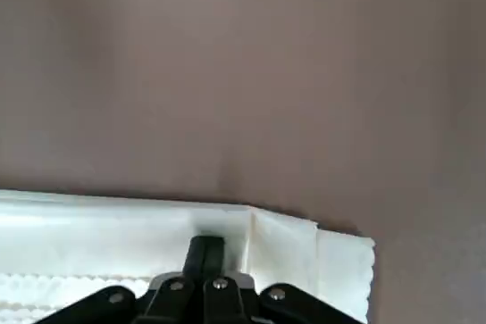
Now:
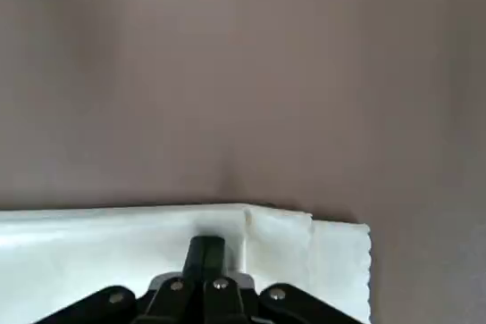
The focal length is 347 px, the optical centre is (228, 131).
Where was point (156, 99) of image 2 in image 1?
[158, 97]
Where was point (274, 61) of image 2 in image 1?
[276, 58]
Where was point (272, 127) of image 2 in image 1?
[273, 125]
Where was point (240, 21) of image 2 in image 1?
[242, 19]
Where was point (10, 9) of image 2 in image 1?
[10, 7]
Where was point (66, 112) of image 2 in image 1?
[67, 111]
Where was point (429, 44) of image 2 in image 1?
[431, 41]
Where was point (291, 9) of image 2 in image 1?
[293, 6]
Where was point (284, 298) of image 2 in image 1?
on the gripper
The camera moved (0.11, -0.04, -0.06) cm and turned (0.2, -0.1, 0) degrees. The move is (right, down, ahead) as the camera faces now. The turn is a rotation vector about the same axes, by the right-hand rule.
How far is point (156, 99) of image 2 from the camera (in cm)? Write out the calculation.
Match in image 1: (158, 97)
Lens distortion: small
Without the rotation = (158, 97) rotated by (-0.2, 0.1, 0) degrees = (159, 98)
Parallax in x = 159 − 156 = 3 px, too small to triangulate
Depth by eye ≈ 16.4 cm
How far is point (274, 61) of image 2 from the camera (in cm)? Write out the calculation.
Match in image 1: (276, 58)
Lens distortion: small
Without the rotation = (276, 58) rotated by (-0.2, 0.1, 0) degrees = (277, 59)
Parallax in x = 277 − 274 = 3 px, too small to triangulate
Depth by eye ≈ 16.0 cm
